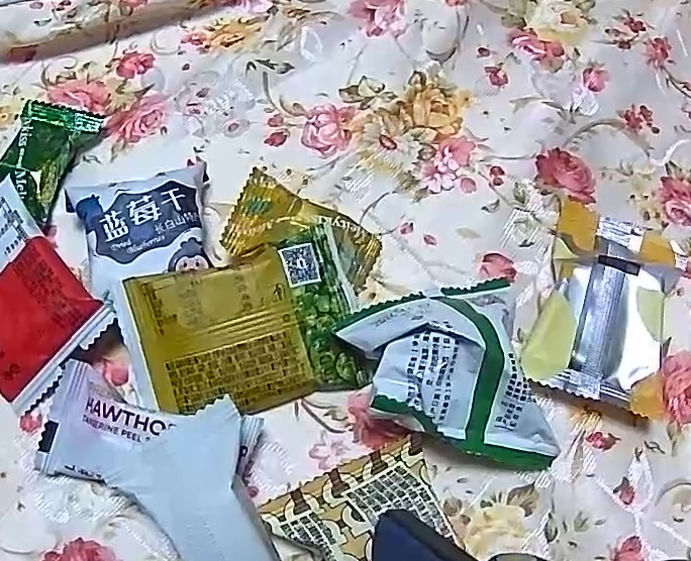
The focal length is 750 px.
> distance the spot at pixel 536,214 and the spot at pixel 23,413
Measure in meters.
~0.192 m
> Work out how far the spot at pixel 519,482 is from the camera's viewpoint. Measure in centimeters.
~22.6 cm
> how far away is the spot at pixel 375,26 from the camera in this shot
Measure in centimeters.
~31.1 cm
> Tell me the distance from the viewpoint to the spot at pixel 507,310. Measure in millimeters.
~239 mm
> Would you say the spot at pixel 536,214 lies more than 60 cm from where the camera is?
No
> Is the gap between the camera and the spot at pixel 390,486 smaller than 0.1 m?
No
